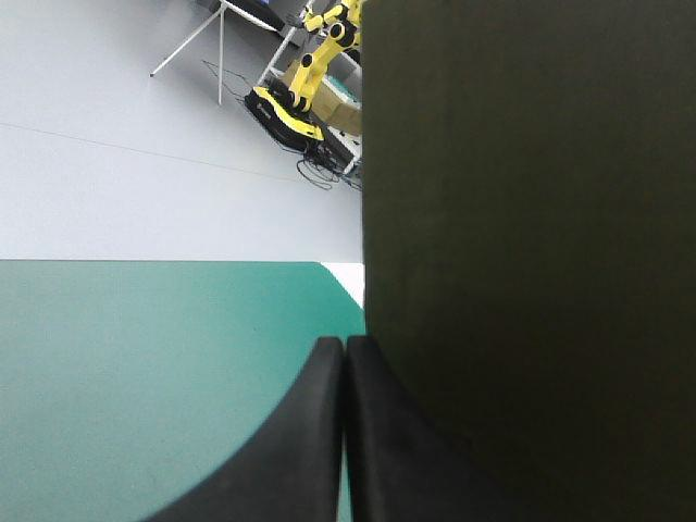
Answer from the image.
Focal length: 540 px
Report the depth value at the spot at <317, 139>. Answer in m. 3.986 metres.
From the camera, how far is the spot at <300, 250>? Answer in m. 2.776 metres.
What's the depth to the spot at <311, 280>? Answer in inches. 36.5 inches.
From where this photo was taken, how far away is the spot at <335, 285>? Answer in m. 0.963 metres.
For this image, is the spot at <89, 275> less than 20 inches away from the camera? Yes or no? No.
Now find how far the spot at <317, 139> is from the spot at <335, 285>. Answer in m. 3.131 metres.
